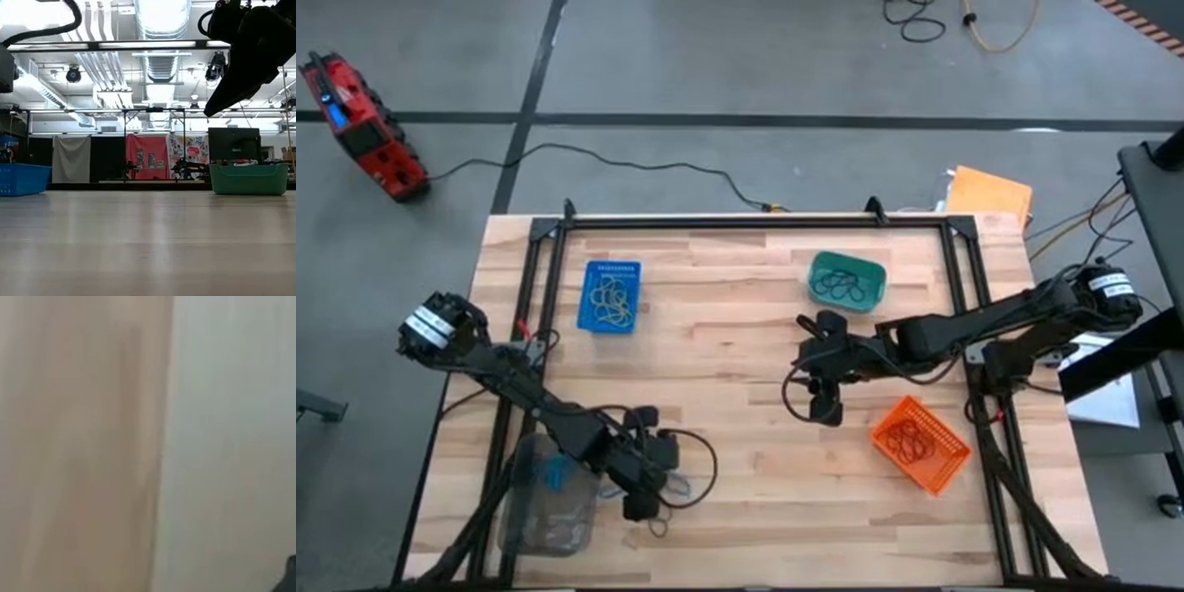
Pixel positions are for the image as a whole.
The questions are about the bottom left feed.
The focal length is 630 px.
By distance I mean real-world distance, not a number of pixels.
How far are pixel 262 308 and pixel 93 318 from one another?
0.03m

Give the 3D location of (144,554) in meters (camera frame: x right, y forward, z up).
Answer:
(0.000, 0.115, -0.020)

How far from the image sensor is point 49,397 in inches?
4.71

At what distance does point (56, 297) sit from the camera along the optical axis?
0.397 ft

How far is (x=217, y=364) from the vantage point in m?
0.12

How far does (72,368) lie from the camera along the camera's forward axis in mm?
120

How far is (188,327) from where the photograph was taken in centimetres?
11.7

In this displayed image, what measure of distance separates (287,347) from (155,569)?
0.154ft

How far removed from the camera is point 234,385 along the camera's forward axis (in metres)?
0.12

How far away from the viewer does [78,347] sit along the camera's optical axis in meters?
0.12

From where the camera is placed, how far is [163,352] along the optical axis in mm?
117

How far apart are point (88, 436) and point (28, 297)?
2.8cm

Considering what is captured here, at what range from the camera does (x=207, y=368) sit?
116 millimetres

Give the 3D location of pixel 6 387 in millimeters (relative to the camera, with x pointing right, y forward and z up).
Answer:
(-25, 121, 10)

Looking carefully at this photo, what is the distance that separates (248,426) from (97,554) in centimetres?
3.6

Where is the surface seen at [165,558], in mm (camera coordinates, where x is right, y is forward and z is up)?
(3, 114, -21)
